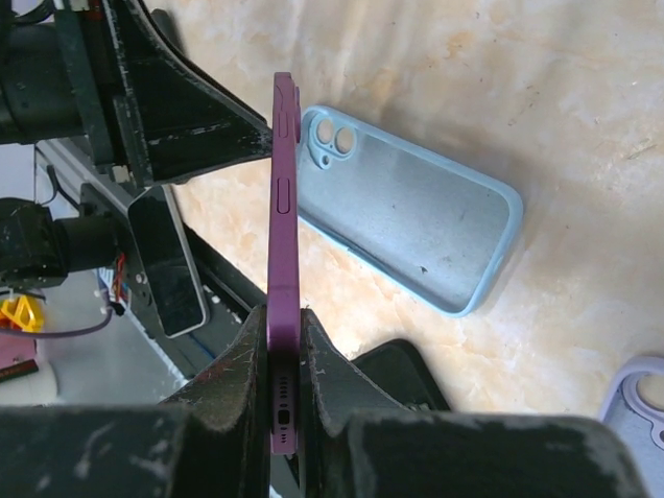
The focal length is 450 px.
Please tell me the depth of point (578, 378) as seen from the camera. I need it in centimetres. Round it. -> Somewhere near 22 cm.
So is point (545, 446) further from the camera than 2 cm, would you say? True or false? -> true
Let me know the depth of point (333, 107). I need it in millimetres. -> About 289 mm.
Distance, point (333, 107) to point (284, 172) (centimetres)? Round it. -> 16 cm or so.
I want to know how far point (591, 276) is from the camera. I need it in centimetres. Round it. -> Approximately 21 cm.
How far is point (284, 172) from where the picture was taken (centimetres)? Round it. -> It's about 14 cm away.
